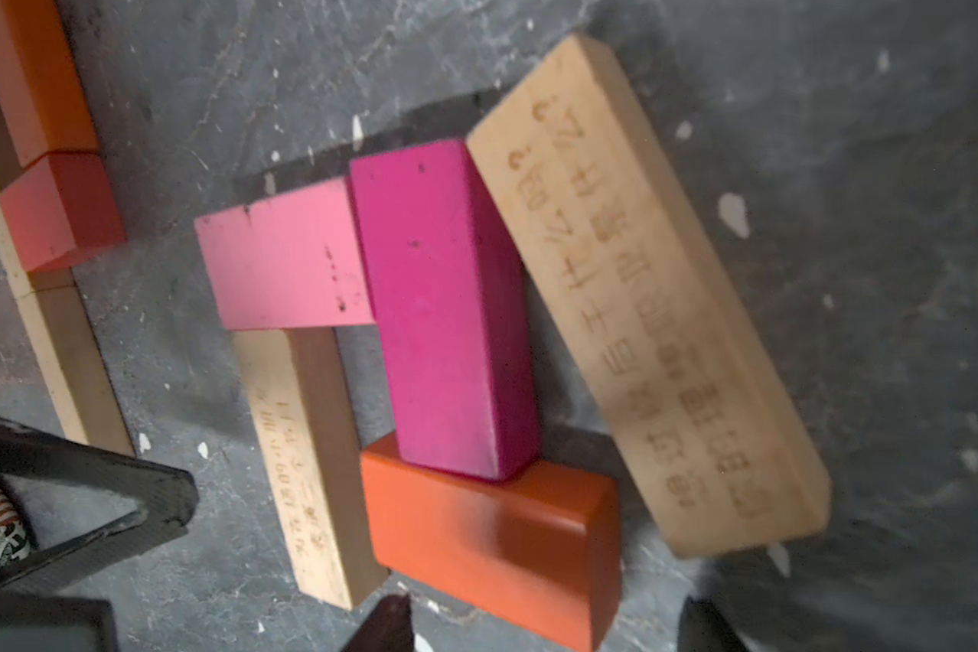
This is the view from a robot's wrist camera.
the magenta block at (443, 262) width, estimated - 3.1 cm
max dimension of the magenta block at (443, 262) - 6.0 cm
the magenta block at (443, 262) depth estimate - 9.5 cm
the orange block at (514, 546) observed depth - 10.2 cm
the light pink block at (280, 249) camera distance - 11.8 cm
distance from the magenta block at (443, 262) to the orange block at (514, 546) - 5.4 cm
